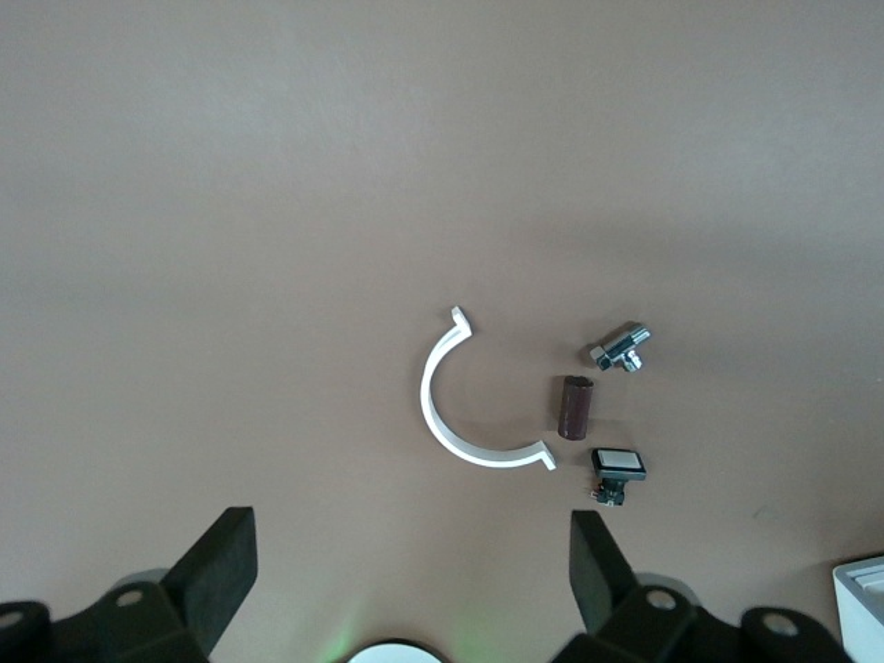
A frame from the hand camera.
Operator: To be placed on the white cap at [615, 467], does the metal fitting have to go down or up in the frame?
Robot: down
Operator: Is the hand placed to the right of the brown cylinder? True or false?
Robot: false
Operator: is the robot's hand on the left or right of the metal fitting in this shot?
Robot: left
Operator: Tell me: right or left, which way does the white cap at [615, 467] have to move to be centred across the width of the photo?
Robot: left
